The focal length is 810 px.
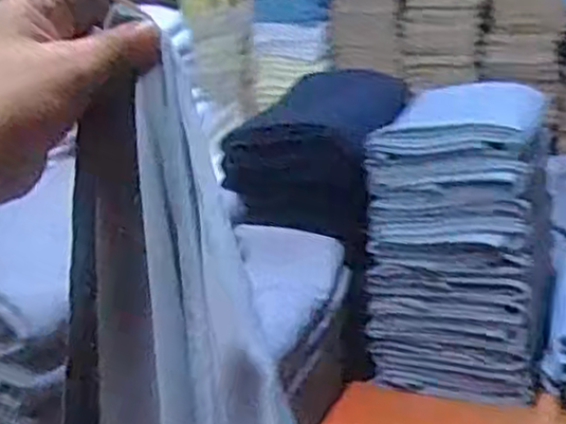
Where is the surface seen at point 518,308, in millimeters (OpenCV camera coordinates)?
(374, 153, 1284)

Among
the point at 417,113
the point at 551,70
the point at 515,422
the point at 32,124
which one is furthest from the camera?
the point at 551,70

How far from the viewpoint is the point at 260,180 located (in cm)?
158.1

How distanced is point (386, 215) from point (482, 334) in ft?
0.821

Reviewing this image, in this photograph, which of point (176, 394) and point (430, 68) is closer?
point (176, 394)

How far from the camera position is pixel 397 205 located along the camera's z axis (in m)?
1.318

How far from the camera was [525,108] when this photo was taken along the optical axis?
51.40 inches

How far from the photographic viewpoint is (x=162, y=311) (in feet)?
1.292

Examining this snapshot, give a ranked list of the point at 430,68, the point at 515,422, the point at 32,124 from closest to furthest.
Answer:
the point at 32,124 → the point at 515,422 → the point at 430,68

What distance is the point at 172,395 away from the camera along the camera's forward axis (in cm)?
38.9

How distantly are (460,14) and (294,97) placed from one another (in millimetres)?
1395

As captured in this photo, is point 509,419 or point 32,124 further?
point 509,419

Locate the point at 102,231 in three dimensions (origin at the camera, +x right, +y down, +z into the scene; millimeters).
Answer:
(-93, 10, 417)

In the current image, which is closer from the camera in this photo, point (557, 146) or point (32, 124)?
point (32, 124)

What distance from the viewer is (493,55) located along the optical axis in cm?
274.7

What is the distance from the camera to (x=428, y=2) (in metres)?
2.820

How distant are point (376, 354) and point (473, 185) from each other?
1.098 feet

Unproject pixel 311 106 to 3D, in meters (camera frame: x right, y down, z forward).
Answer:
(0.057, -0.212, 1.629)

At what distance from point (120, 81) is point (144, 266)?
0.094 m

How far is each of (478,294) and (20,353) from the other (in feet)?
2.774

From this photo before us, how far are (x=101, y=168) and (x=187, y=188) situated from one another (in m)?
0.057

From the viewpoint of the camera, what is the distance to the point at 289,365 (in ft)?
3.731

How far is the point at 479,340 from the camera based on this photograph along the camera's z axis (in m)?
1.328
